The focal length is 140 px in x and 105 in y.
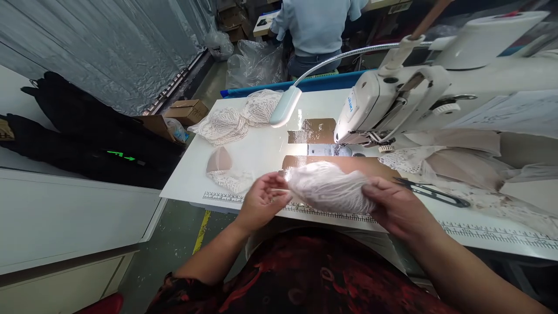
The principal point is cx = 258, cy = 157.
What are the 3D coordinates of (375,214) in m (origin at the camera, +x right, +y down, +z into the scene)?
(0.185, 0.119, 0.214)

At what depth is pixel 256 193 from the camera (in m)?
0.24

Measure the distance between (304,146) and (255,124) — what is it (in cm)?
18.1

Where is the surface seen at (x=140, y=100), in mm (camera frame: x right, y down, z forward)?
(-1246, -794, 1425)

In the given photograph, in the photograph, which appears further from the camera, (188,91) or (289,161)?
(188,91)

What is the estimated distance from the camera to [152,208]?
3.676 feet

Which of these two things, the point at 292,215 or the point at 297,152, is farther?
the point at 297,152

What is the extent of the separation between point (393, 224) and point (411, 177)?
0.17 meters

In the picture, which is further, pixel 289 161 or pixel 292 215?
pixel 289 161

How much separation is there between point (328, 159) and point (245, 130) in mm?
265

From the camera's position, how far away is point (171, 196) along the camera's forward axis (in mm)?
368

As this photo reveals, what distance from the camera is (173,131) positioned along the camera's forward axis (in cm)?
141.4

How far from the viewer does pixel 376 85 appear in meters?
0.15

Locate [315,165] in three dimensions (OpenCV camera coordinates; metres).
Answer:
(0.100, 0.019, 0.239)

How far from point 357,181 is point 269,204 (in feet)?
0.45

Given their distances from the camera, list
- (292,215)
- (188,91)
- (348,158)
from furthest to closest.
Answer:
(188,91) > (348,158) > (292,215)

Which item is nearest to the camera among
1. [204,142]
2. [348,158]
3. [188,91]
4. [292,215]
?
[292,215]

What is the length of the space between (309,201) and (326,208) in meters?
0.03

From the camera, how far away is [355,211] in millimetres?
203

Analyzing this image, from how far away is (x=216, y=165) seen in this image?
1.219ft

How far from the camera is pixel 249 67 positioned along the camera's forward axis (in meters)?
1.14

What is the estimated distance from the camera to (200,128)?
0.44 metres

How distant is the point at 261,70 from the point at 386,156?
4.303 feet
